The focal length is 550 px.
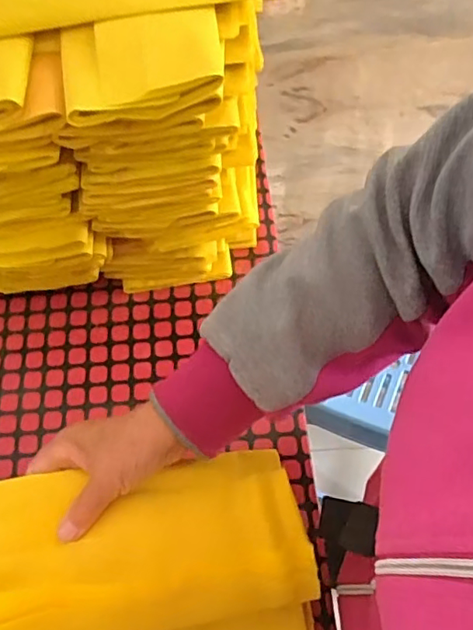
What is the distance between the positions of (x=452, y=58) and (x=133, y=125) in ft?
2.952

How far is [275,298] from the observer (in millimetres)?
375

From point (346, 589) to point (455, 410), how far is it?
24.0cm

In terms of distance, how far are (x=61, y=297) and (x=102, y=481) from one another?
13.59 inches

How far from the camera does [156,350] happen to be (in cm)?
62.7

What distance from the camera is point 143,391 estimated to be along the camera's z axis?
59.0cm

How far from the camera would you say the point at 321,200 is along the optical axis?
53.14 inches

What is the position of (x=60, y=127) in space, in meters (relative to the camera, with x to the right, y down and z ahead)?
(-0.141, -0.144, 0.461)

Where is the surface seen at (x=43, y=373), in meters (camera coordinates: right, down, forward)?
(-0.220, 0.068, 0.608)

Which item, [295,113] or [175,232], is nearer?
[175,232]

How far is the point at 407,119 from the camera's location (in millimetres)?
1246

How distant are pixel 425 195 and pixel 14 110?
12.24 inches

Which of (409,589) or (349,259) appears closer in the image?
(409,589)

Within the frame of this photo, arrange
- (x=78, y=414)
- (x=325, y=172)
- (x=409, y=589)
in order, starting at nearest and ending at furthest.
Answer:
(x=409, y=589) < (x=78, y=414) < (x=325, y=172)

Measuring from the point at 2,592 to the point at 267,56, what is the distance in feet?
3.287

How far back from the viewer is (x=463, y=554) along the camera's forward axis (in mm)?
209

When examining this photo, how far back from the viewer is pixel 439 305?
367 mm

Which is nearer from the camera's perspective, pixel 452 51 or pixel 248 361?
pixel 248 361

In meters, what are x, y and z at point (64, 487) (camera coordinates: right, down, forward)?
(-0.129, 0.129, 0.388)

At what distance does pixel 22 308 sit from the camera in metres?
0.664

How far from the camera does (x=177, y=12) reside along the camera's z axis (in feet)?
1.543

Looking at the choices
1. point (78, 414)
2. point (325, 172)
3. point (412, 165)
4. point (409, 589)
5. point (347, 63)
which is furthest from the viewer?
point (325, 172)

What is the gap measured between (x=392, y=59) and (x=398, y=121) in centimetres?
14.8
